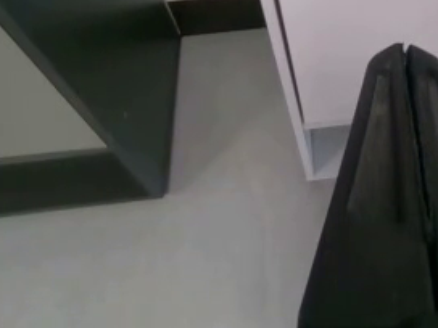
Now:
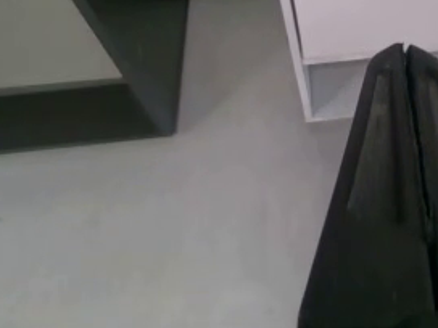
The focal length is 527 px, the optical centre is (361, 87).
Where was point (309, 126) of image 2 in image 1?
[311, 184]
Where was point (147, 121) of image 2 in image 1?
[135, 185]
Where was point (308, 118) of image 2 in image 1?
[309, 176]
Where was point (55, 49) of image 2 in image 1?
[29, 122]
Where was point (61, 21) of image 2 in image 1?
[35, 97]
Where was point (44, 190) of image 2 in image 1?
[24, 259]
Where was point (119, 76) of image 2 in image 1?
[102, 145]
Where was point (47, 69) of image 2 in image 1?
[22, 142]
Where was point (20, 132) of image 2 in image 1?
out of view
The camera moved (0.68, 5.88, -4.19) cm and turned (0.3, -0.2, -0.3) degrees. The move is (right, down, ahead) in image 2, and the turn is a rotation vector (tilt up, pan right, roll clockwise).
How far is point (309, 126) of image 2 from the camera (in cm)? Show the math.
Same point in image 1: (311, 184)
Lens distortion: small
With the camera's turn undone = (311, 184) rotated by (-0.3, 0.2, 0.3) degrees = (312, 187)
Shift in y = 187 - 126 = 61 px
Pixels from centre = 187 - 87 = 100 px
Depth = (focal length * move down - pixels from centre * move ahead) / shift = (527 * 5.88 - 100 * (-4.19)) / 61 = (3098.76 - (-419)) / 61 = 3517.76 / 61 = 57.7 cm
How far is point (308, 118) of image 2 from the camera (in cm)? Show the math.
Same point in image 1: (309, 176)
Lens distortion: small
With the camera's turn undone = (309, 176) rotated by (-0.3, 0.2, 0.3) degrees = (310, 179)
Shift in y = 179 - 118 = 61 px
Pixels from centre = 179 - 87 = 92 px
Depth = (focal length * move down - pixels from centre * move ahead) / shift = (527 * 5.88 - 92 * (-4.19)) / 61 = (3098.76 - (-385.48)) / 61 = 3484.24 / 61 = 57.1 cm
